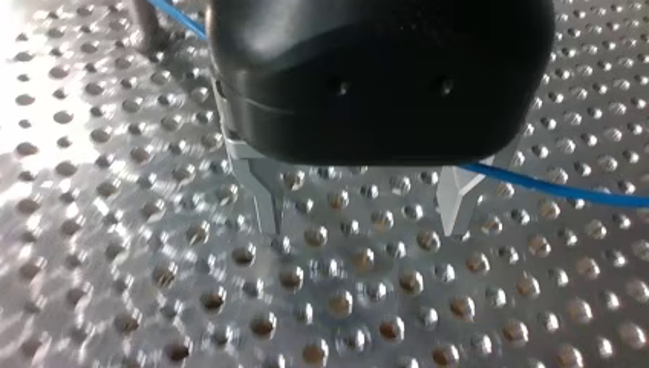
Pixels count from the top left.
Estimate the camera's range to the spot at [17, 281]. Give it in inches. roughly 6.3 inches
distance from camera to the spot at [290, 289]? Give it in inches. roughly 6.6 inches
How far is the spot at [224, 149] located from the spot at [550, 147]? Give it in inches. roughly 5.8 inches
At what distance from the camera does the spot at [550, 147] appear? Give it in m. roughly 0.216 meters
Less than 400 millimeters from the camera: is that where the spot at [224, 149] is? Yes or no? yes
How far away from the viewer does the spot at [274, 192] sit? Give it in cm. roughly 14.8 centimeters
